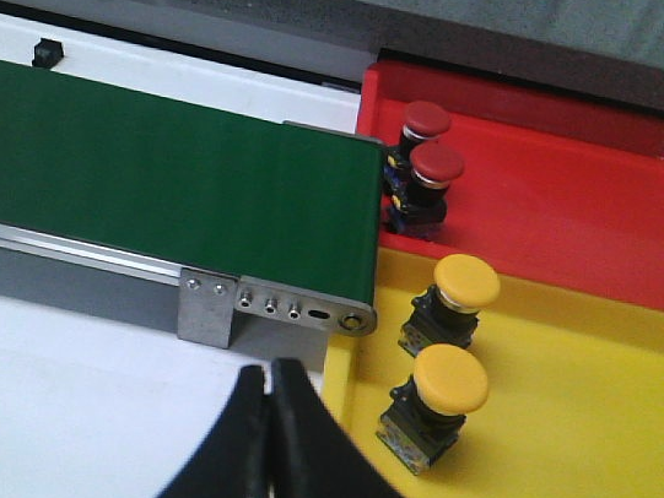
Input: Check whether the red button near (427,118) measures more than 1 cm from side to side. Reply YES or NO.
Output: YES
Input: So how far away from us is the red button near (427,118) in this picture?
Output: 45.5 cm
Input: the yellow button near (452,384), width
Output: 3.7 cm
